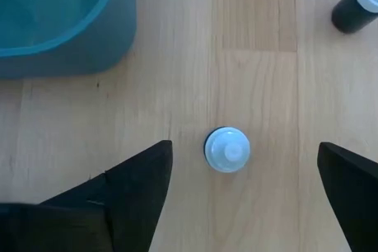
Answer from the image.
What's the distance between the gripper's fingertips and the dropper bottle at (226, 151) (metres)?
0.018

